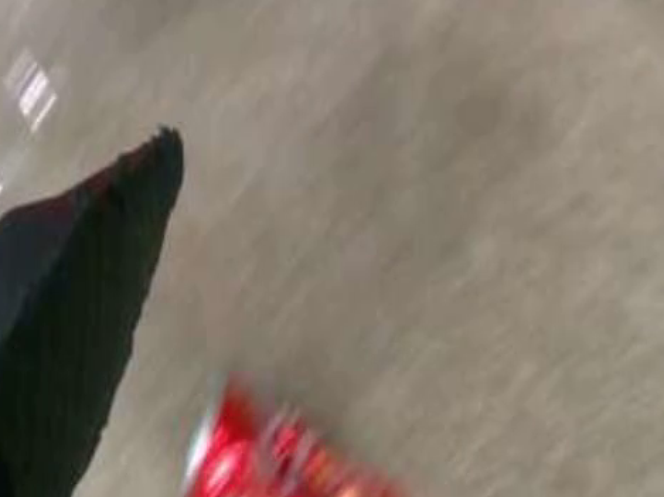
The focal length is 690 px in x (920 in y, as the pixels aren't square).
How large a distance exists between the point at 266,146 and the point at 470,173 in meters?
0.113

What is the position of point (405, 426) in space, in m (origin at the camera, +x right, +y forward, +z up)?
(0.037, 0.340, -0.064)

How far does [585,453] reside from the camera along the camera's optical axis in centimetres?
33.8

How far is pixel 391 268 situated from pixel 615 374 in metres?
0.123

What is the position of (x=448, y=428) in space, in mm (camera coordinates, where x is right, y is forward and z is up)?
(58, 340, -66)

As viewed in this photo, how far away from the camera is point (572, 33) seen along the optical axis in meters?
0.404

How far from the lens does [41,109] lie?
39.2 centimetres

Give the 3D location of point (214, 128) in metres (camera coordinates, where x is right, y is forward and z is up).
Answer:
(-0.063, 0.387, 0.050)

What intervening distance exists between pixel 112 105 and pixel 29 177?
5.1 cm

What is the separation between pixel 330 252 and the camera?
1.191ft

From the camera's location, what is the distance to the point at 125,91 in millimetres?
396

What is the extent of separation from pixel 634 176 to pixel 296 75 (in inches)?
7.87

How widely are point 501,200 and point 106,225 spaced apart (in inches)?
11.71

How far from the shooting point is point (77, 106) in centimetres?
39.2

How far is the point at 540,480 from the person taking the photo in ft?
1.097

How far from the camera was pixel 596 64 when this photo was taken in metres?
0.398

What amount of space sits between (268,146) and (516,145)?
0.455 feet

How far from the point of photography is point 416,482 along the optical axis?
0.333 m
